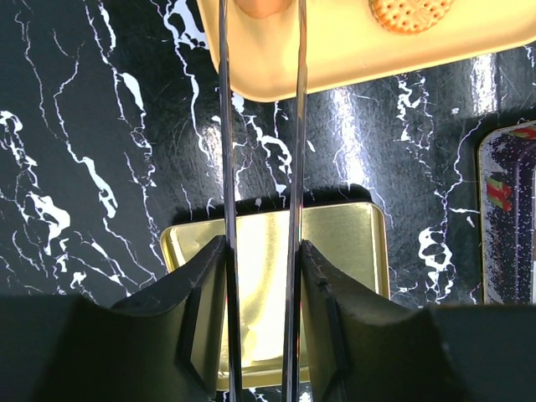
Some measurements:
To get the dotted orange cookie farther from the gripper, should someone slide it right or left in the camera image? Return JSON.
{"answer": "right"}
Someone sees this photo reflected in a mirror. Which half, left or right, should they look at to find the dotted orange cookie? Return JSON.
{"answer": "left"}
